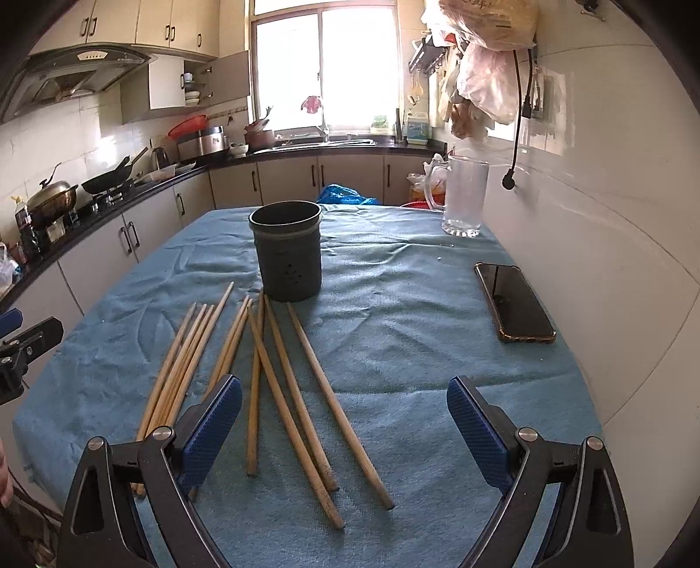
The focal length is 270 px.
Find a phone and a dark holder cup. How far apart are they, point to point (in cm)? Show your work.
Phone: at (514, 302), depth ~ 29.6 cm
Dark holder cup: at (287, 251), depth ~ 27.8 cm
Gap in the image plane ~ 28.4 cm
Depth gap = 29.6 - 27.8 = 1.8 cm
Distance = sqrt(gap in the image plane**2 + depth gap**2) = sqrt(28.4**2 + 1.8**2) = 28.5 cm
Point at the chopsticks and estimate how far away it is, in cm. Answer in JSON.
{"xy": [276, 389], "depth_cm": 21.1}
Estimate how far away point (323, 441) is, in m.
0.182
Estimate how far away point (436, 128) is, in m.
1.340
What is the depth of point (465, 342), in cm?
26.1
